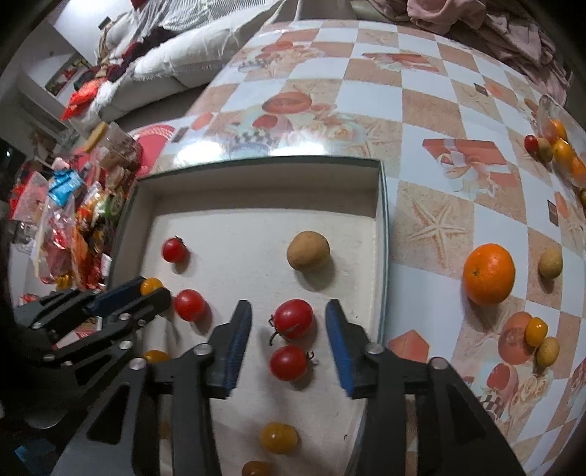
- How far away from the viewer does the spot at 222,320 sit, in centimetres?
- 14.9 centimetres
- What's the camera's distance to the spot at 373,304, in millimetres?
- 127 millimetres
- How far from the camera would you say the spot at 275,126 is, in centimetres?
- 19.0 centimetres
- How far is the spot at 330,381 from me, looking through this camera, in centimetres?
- 12.2 centimetres
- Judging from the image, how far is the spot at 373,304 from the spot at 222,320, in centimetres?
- 10.2 centimetres
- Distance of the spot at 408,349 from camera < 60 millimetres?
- nope
